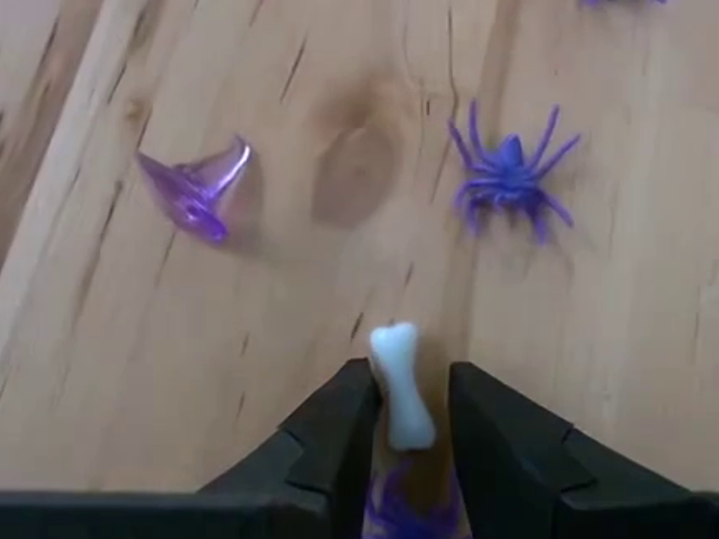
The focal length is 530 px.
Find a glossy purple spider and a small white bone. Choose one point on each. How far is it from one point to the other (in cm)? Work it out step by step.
Glossy purple spider: at (504, 186), depth ≈ 11.7 cm
Small white bone: at (394, 340), depth ≈ 10.8 cm
Gap in the image plane ≈ 4.2 cm
Depth gap = 11.7 - 10.8 = 0.9 cm
Total distance = √(gap in the image plane² + depth gap²) = √(4.2² + 0.9²) = 4.3 cm
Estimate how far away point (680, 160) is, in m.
0.123
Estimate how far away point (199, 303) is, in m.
0.108
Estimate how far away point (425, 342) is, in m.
0.111
